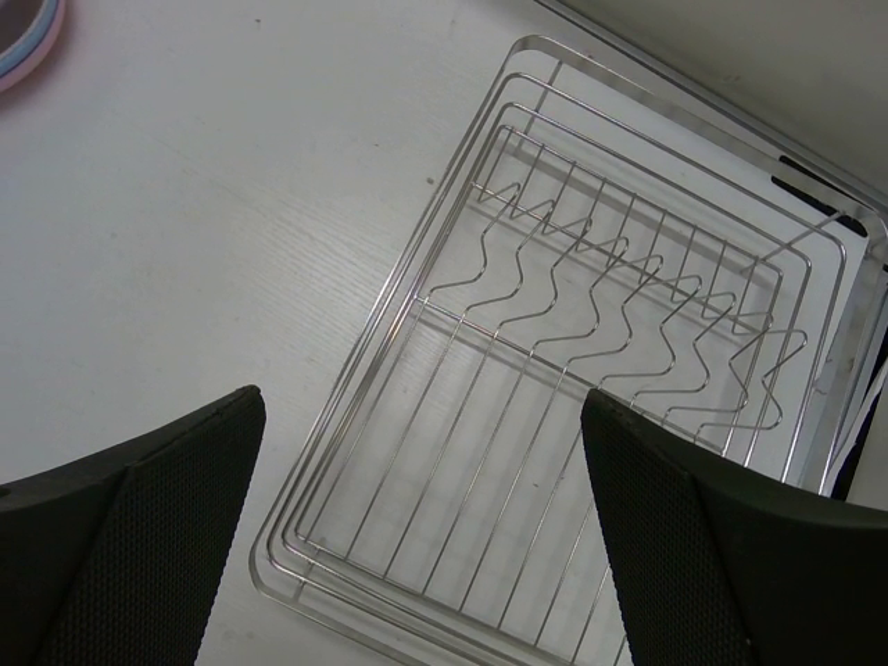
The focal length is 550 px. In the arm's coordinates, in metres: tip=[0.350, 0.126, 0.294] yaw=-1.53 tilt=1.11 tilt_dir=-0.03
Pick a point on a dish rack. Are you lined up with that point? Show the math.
Dish rack: pixel (605, 243)
Spot straight below the gripper: (388, 441)
Offset right in the image ≈ 0.182 m
Offset up in the image ≈ 0.171 m
Image right, in the arm's axes = (cos(yaw), sin(yaw)) = (cos(-1.53), sin(-1.53)) = (0.041, -0.999)
Image up, in the arm's axes = (-sin(yaw), cos(yaw)) = (0.999, 0.041)
Move = offset right × image right + offset up × image up = 0.182 × (0.041, -0.999) + 0.171 × (0.999, 0.041) = (0.178, -0.175) m
New position = tip + move = (0.350, 0.126) + (0.178, -0.175) = (0.528, -0.049) m
Distance to move = √(0.178² + (-0.175)²) = 0.250 m
Lined up (within 0.02 m)? 0.250 ≥ 0.02, so no
